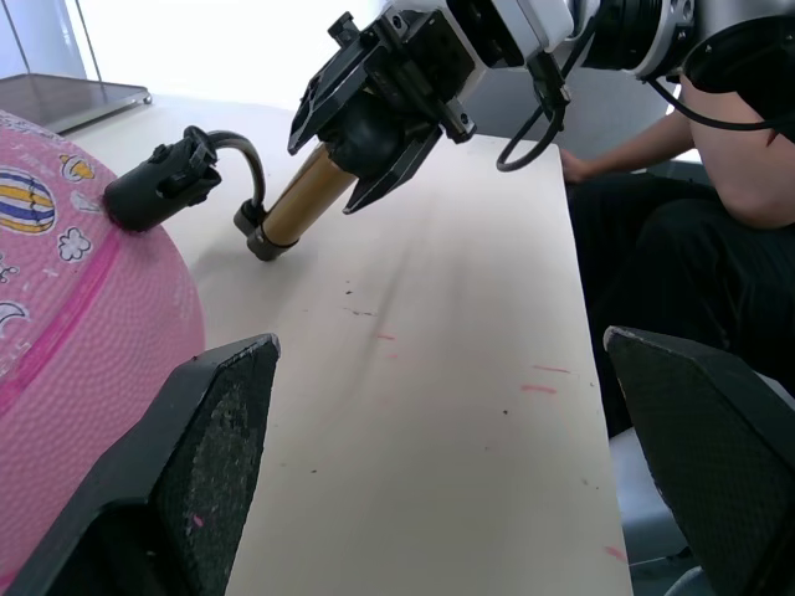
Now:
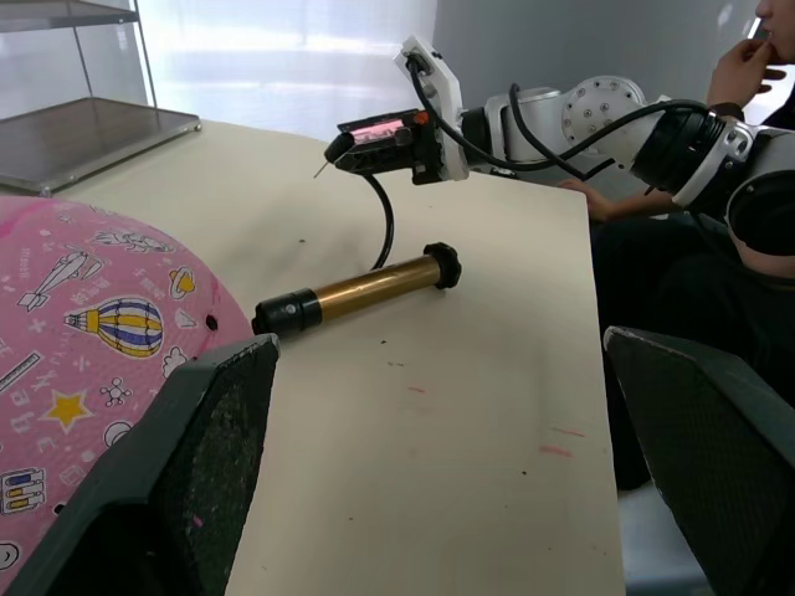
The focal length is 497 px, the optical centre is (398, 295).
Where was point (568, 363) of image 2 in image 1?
[547, 304]
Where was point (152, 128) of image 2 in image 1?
[96, 100]
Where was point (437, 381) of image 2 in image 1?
[408, 328]
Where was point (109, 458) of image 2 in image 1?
on the gripper
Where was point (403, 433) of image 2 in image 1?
[372, 381]
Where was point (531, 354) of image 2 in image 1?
[507, 297]
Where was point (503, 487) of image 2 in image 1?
[483, 428]
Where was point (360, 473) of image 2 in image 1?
[325, 423]
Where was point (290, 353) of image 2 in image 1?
[246, 308]
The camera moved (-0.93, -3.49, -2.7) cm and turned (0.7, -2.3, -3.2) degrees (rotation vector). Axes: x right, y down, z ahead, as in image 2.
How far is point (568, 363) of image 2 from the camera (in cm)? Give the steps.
In image 1: (547, 304)
Lens distortion: small
Without the rotation = (547, 304) rotated by (-0.7, 2.3, 3.2) degrees = (568, 319)
Parallax in y = 319 - 363 = -44 px
Pixels from centre = 319 - 295 = 24 px
Depth = (focal length * move down - pixels from centre * move ahead) / parallax = (497 * (-3.49) - 24 * (-2.7)) / (-44) = (-1734.53 - (-64.8)) / (-44) = -1669.73 / (-44) = 37.9 cm
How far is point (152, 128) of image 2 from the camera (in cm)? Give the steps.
In image 1: (96, 100)
Lens distortion: small
Without the rotation = (96, 100) rotated by (-0.7, 2.3, 3.2) degrees = (135, 96)
Parallax in y = 96 - 128 = -32 px
Pixels from centre = 96 - 295 = -199 px
Depth = (focal length * move down - pixels from centre * move ahead) / parallax = (497 * (-3.49) - (-199) * (-2.7)) / (-32) = (-1734.53 - 537.3) / (-32) = -2271.83 / (-32) = 71.0 cm
